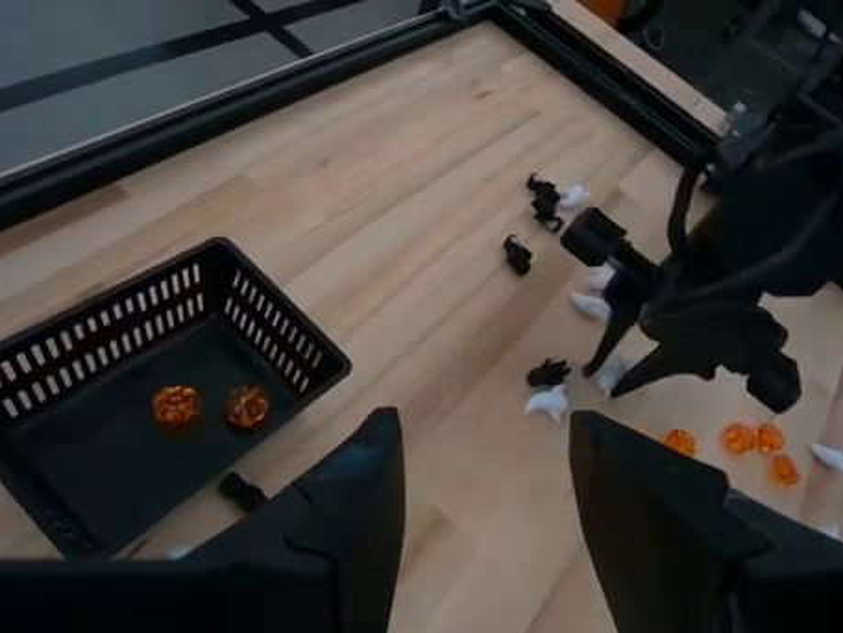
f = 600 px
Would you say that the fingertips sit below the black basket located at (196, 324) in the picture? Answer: Yes
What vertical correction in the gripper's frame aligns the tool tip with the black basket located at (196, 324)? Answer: Down 6.2 centimetres
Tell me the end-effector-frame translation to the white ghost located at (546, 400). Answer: Right 5.9 centimetres / down 12.9 centimetres / forward 28.5 centimetres
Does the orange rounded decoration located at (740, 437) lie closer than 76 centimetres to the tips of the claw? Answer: Yes
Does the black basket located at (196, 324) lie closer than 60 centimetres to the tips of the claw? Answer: Yes
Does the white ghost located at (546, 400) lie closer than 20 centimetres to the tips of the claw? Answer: No
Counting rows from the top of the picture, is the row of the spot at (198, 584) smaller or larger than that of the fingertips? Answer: Larger
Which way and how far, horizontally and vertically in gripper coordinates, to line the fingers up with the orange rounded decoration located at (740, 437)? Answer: Right 22.2 centimetres / down 17.9 centimetres
